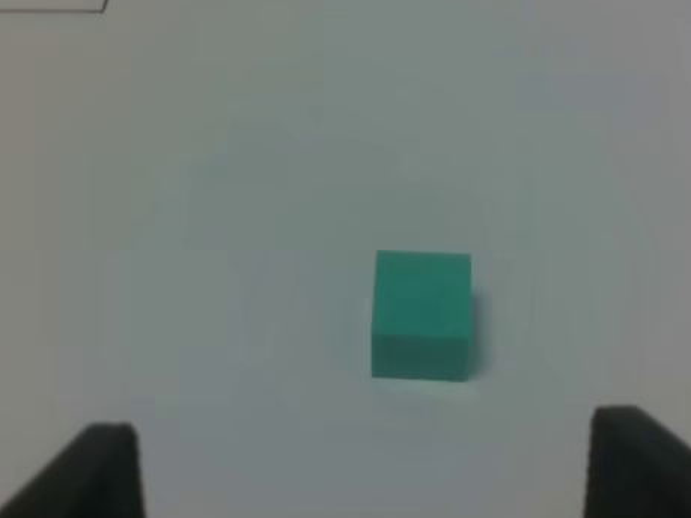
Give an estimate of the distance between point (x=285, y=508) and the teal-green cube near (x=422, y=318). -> 9.2 centimetres.
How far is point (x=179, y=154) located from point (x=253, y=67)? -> 7.2 centimetres.
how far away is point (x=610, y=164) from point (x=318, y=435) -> 20.2 centimetres.
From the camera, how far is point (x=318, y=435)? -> 38.0 centimetres.
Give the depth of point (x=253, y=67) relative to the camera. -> 50.4 centimetres.
